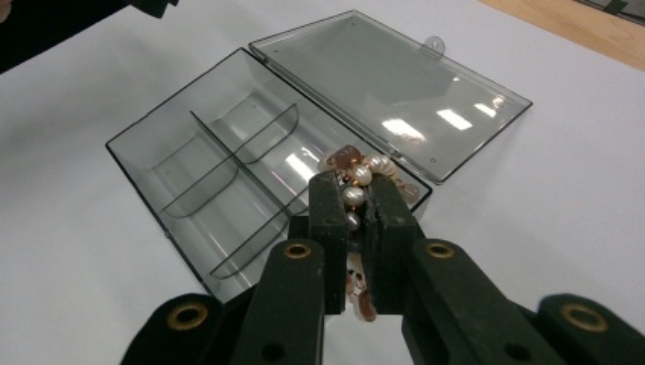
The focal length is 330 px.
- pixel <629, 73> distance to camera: 9.6 in
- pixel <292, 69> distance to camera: 11.7 in
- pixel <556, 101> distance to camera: 9.6 in
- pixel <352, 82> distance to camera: 11.0 in
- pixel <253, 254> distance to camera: 8.6 in
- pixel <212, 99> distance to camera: 10.4 in
